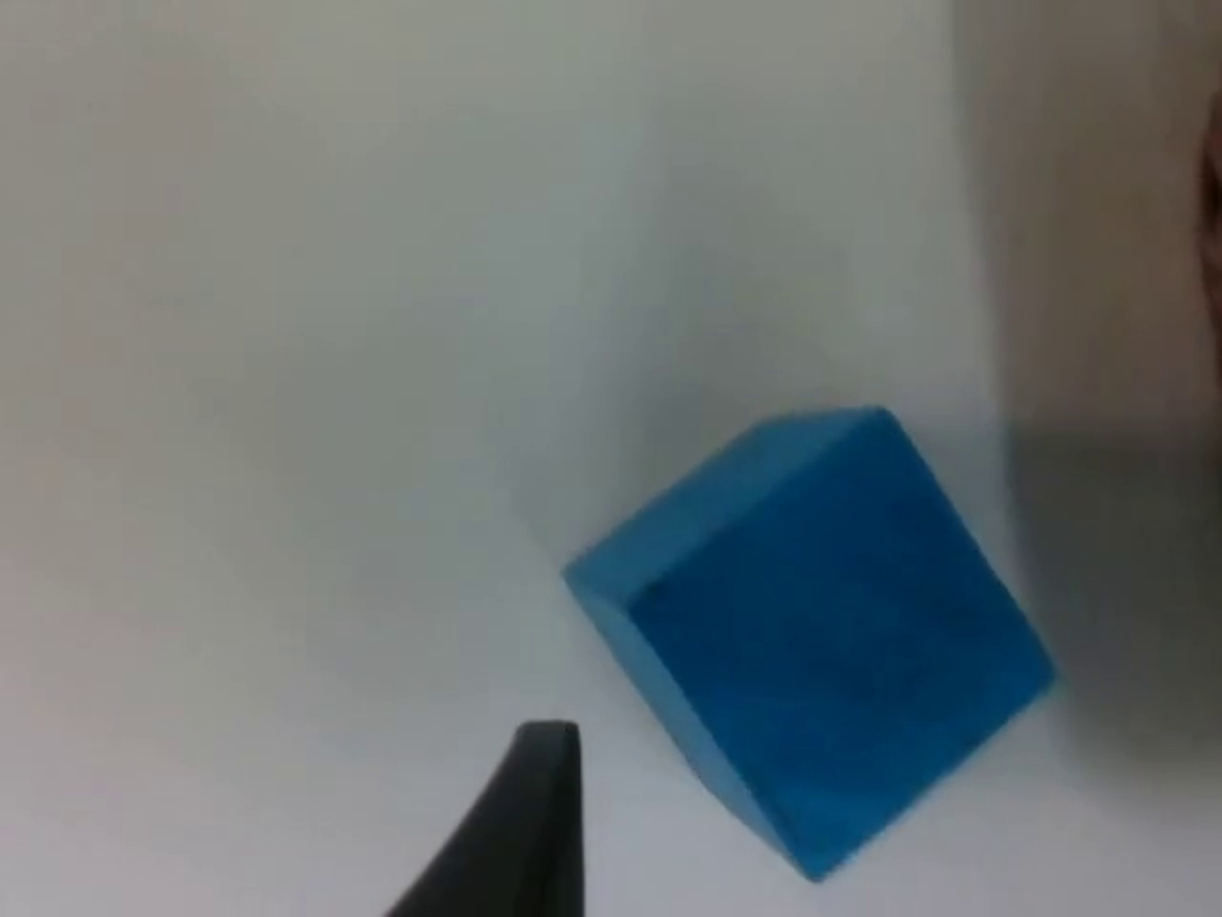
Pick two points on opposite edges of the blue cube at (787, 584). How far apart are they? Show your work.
Physical span ≈ 6.7 cm
Edge pixels: (700, 466), (933, 781)
Span in pixels = √((933 − 700)² + (781 − 466)²) = 392 px
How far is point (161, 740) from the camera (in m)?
0.19
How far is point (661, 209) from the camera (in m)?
0.21
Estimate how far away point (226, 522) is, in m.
0.20
